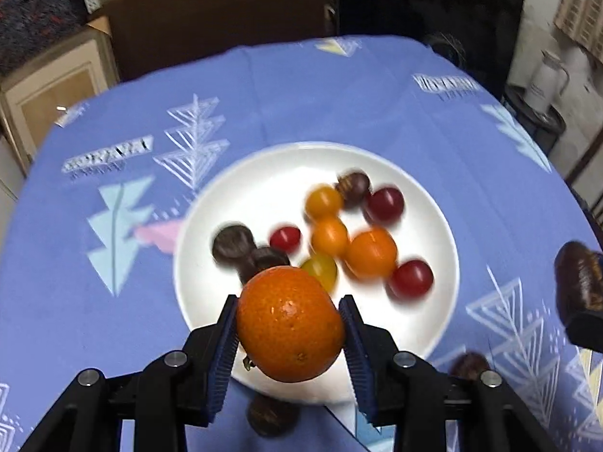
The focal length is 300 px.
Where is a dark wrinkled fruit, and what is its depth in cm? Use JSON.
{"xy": [232, 245], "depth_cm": 26.1}
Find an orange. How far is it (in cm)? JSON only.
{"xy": [288, 321], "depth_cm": 9.3}
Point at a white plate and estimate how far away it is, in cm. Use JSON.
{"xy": [262, 192], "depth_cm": 31.4}
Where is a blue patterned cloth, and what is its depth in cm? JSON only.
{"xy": [85, 292], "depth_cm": 27.0}
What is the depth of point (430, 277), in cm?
22.4
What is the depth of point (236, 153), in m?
0.369
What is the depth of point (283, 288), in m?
0.100
